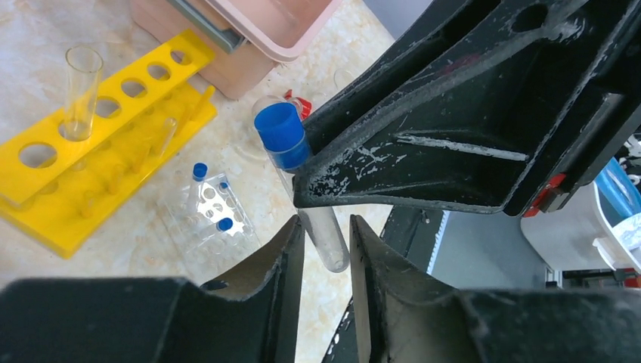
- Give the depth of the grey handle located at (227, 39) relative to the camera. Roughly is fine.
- 34 cm
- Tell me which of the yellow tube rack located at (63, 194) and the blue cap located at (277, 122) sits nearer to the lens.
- the blue cap
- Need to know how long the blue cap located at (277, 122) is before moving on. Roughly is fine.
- 2 cm
